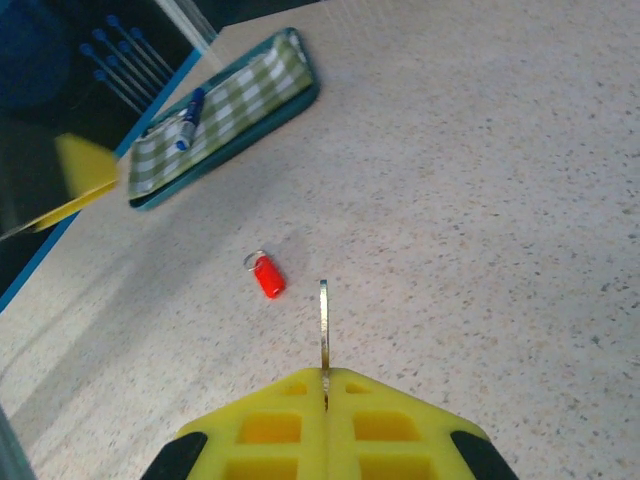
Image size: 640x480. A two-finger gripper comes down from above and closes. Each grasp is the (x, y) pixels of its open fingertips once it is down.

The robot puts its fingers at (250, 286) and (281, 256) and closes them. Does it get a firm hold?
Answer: Yes

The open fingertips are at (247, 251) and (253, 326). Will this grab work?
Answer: No

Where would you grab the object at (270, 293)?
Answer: [[255, 253], [286, 303]]

